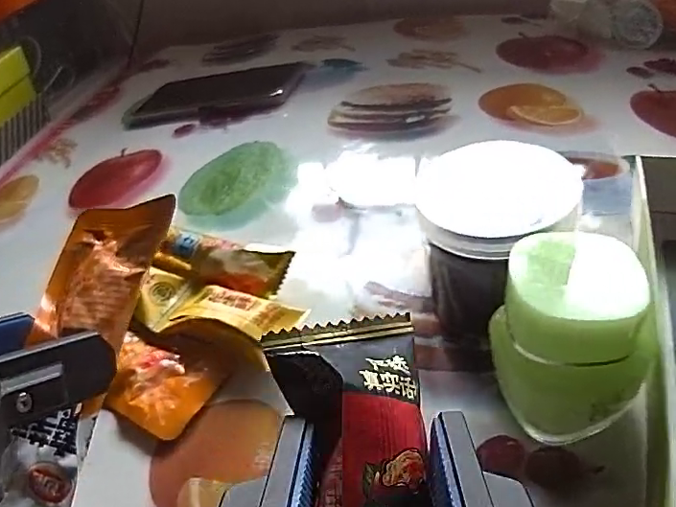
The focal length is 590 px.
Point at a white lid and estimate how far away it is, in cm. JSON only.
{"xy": [489, 195], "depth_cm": 23.3}
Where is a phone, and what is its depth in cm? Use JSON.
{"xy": [249, 91], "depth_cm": 49.2}
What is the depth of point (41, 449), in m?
0.157
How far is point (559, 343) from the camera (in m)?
0.176
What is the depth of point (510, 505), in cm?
8.9
